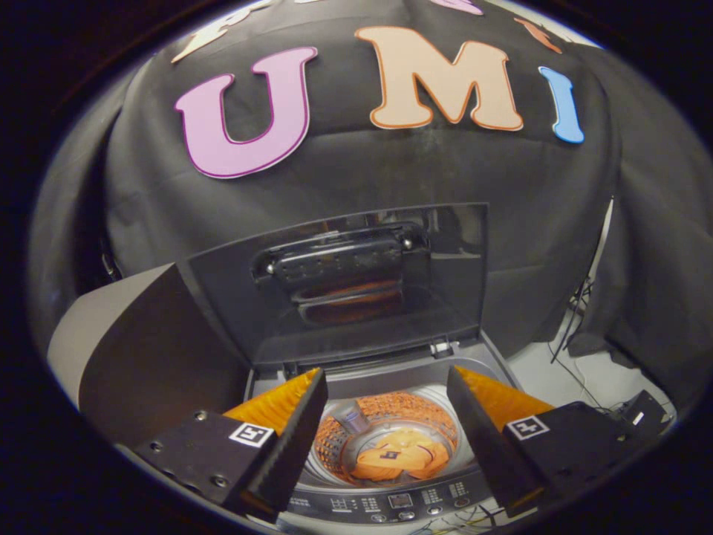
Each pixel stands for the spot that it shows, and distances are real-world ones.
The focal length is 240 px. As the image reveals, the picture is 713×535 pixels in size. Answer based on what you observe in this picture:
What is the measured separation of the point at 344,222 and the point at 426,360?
236 millimetres

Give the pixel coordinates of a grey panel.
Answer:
[123,334]

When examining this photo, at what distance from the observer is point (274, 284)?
261 mm

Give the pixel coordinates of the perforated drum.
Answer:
[398,416]

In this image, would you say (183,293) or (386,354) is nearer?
(183,293)

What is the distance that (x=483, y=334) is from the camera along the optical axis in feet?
1.013

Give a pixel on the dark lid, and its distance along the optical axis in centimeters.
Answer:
(346,282), 26.5 centimeters

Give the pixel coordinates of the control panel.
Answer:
(391, 504)

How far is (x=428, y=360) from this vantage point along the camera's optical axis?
30.5 centimetres

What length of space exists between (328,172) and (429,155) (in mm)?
188

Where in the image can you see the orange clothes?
(402, 455)

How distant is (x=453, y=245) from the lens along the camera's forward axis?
25.6cm

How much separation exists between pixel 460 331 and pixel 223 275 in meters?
0.317

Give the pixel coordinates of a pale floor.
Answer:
(598, 379)

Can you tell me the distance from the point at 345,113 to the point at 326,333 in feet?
1.320

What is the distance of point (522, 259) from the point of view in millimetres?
526

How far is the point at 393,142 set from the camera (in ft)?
1.238

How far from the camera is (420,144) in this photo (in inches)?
14.97

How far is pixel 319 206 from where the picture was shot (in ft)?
1.444

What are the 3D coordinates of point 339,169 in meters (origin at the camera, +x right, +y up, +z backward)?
(-0.035, 0.200, -0.405)

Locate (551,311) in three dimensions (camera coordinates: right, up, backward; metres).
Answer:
(0.704, -0.181, -0.665)

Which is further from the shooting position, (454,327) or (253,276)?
(454,327)
